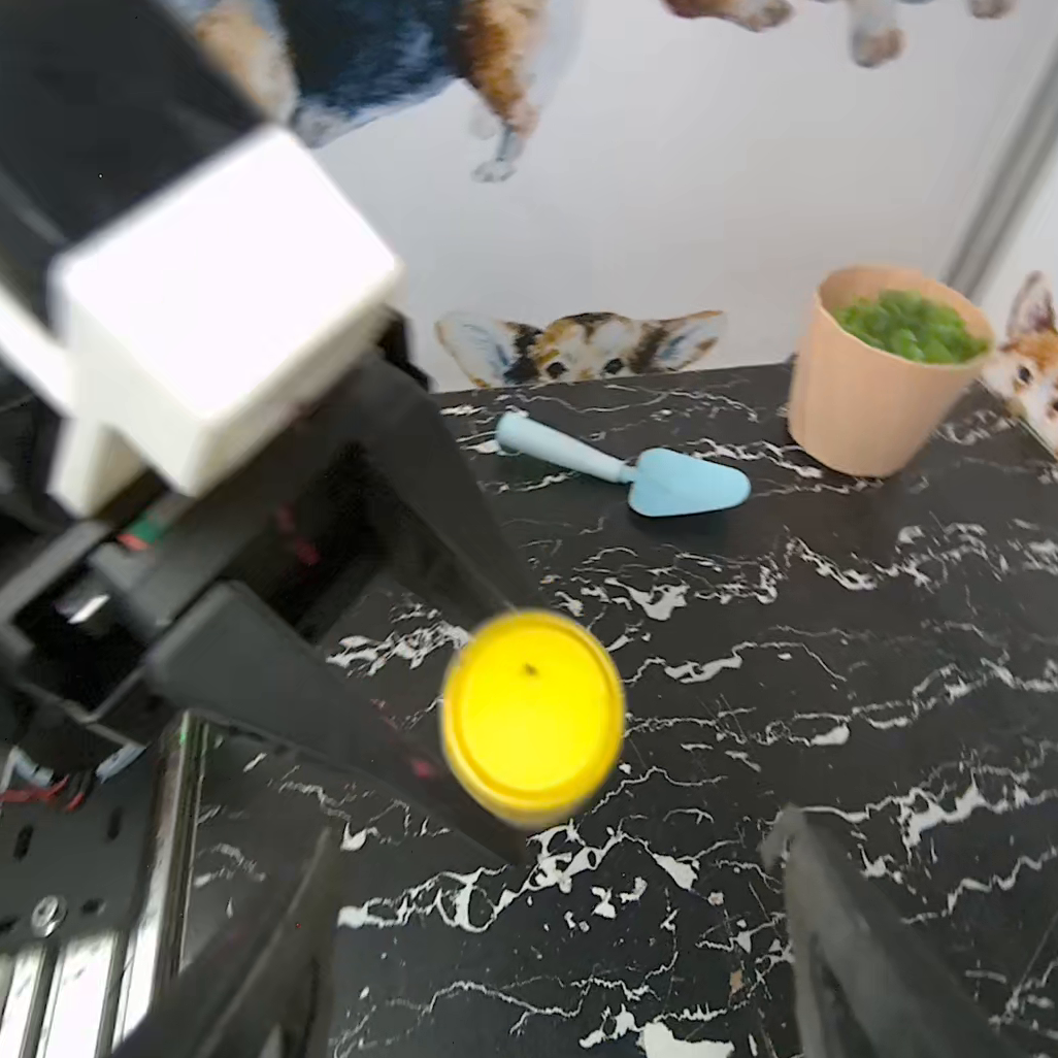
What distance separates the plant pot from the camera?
Approximately 51.2 cm
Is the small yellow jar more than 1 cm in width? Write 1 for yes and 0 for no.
1
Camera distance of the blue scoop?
Approximately 53.3 cm
